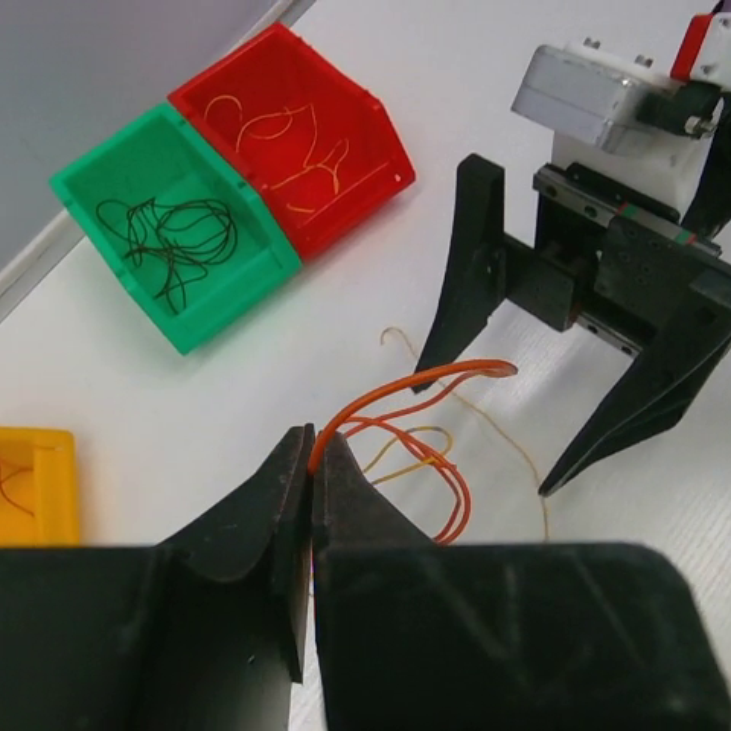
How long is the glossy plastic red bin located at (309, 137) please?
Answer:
7.2in
